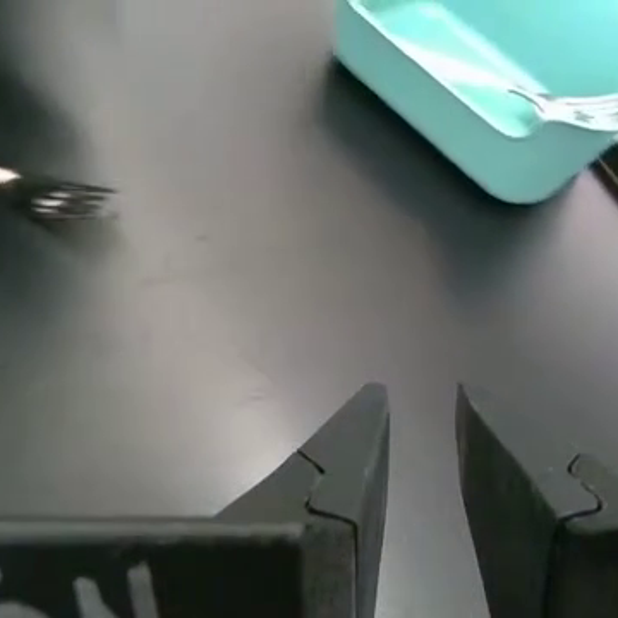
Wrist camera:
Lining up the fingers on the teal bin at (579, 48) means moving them 5.1 inches to the right and 3.6 inches up.
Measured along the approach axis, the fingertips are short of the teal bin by 12.5 inches.
